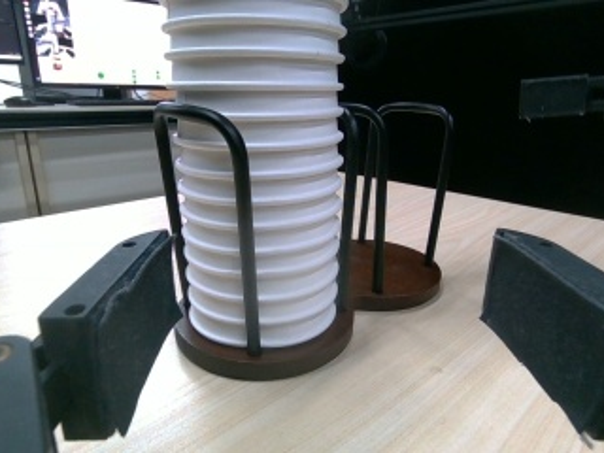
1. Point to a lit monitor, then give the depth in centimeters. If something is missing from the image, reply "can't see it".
(x=91, y=42), 158 cm
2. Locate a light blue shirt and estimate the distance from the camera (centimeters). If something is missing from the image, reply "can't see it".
can't see it
